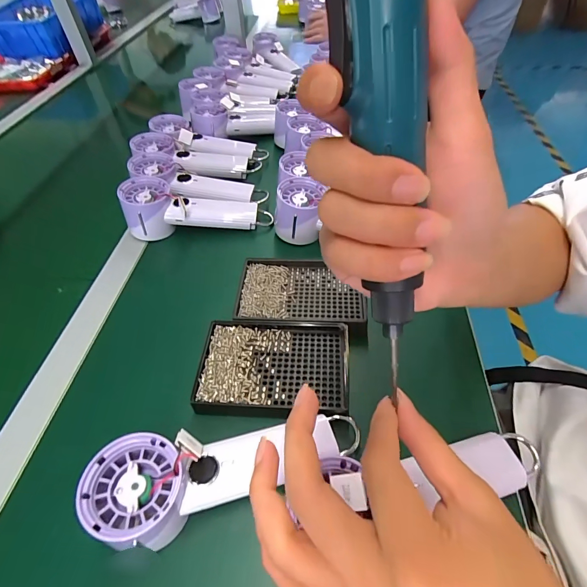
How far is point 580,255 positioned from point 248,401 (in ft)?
0.977

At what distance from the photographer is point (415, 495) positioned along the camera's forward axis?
0.151 m

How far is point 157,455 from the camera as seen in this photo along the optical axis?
24.9 cm

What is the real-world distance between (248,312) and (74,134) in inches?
42.91

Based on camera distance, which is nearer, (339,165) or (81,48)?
(339,165)

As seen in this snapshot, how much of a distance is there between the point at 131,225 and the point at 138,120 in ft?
4.570

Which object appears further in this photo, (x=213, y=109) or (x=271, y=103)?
(x=271, y=103)

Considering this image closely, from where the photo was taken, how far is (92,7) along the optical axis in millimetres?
1017

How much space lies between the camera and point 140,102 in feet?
5.040

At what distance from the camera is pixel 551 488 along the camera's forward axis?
1.038 feet

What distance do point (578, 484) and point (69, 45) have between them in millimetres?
1354

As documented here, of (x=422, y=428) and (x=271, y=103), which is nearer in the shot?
(x=422, y=428)

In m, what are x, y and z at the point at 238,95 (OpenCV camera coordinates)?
(-0.106, -0.379, 0.675)

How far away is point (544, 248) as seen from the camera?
0.288 m

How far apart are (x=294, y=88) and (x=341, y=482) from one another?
76.3 cm

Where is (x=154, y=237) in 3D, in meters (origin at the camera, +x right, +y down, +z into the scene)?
(-0.186, -0.076, 0.472)

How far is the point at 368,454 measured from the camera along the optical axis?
166 mm

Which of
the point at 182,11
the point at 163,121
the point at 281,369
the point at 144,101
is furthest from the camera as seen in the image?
the point at 144,101

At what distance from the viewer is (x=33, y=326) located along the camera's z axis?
952 mm

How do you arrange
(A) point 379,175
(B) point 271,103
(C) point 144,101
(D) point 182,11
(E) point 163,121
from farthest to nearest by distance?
(C) point 144,101, (D) point 182,11, (B) point 271,103, (E) point 163,121, (A) point 379,175

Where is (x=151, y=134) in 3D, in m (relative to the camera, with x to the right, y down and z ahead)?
(-0.222, -0.247, 0.547)

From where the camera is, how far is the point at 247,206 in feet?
1.580

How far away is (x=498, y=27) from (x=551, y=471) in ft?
3.342
